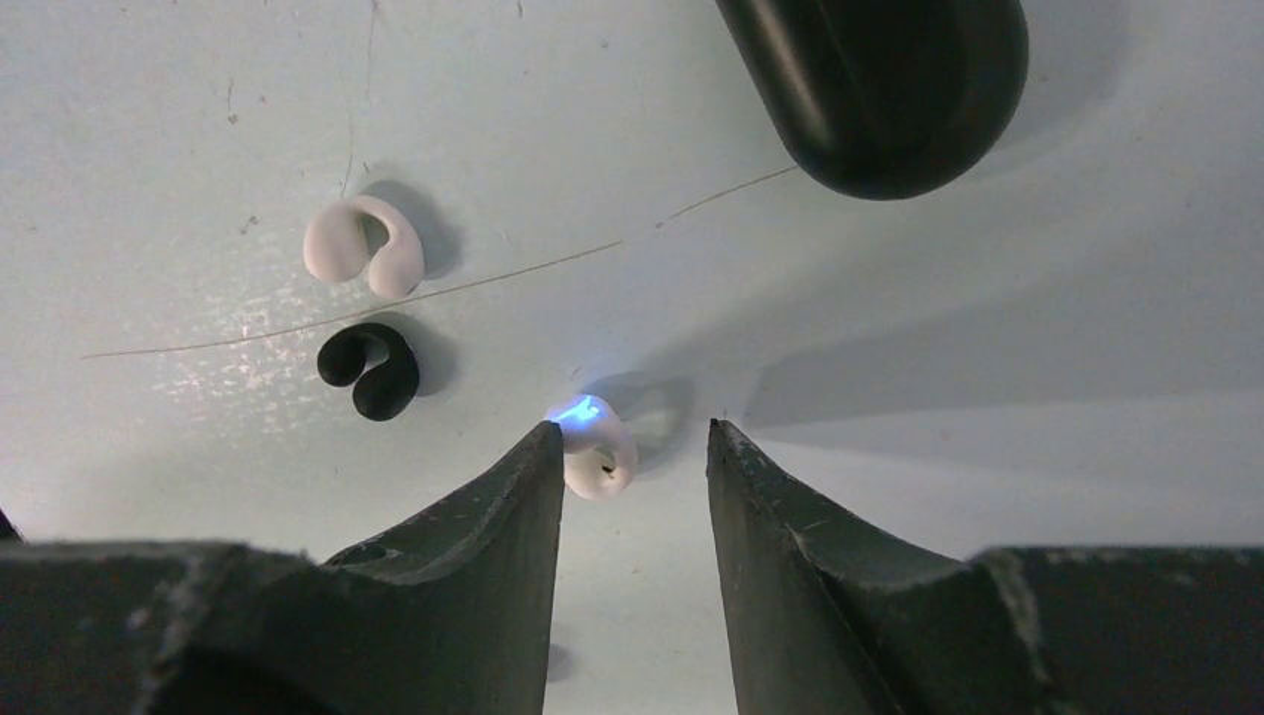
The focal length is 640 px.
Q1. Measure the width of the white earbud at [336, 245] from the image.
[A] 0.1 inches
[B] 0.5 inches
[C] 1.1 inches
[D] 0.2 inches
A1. C

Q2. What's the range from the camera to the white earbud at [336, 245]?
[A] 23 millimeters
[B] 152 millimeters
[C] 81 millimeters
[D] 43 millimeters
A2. B

